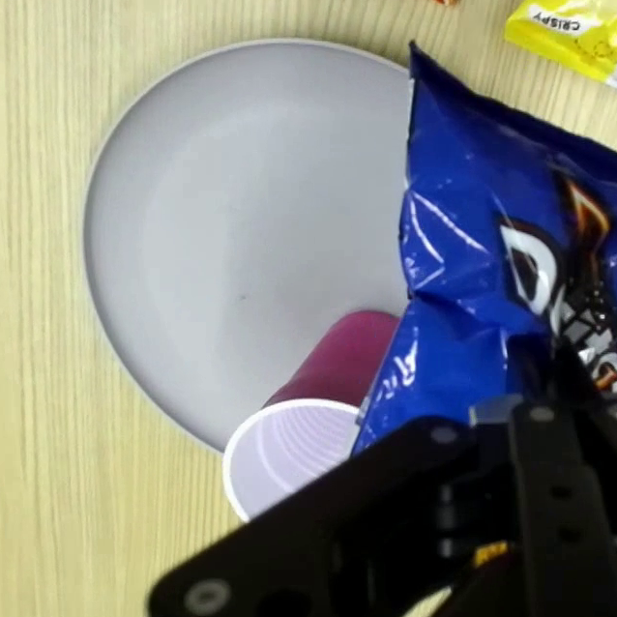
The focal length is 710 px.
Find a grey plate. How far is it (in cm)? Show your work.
Location: (241, 209)
Endpoints: (159, 81), (340, 316)
Apparent span = sqrt((340 - 159)**2 + (316 - 81)**2) = 297 px
True span ~ 16.0 cm
Distance from the camera = focal length * true span / apparent span = 710 * 16.0 / 297 = 38.2 cm
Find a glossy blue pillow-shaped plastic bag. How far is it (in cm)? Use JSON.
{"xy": [559, 248], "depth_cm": 15.4}
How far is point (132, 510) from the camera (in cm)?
50.8
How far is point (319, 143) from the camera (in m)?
0.376
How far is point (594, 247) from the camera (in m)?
0.155
